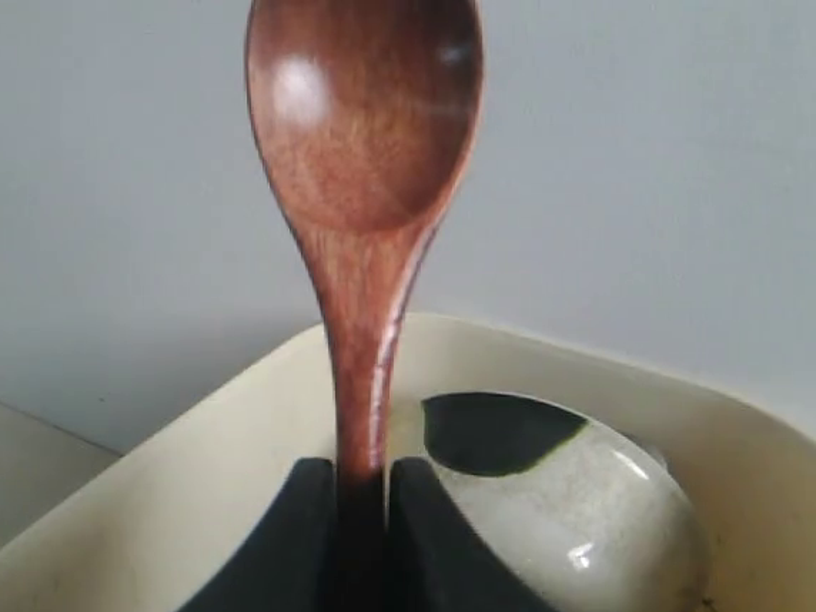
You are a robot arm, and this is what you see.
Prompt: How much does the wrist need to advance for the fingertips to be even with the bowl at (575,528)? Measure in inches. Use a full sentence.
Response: To be level with the bowl at (575,528), the gripper must still advance 3 in.

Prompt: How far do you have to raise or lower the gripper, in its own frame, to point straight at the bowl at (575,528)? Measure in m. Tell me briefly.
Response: Move the gripper 0.06 m down.

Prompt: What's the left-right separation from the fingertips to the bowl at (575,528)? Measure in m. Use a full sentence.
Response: Measured sideways from the fingers, the position of the bowl at (575,528) is 0.06 m right.

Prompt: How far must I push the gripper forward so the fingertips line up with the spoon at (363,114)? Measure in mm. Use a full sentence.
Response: To be level with the spoon at (363,114), the gripper must still advance 11 mm.

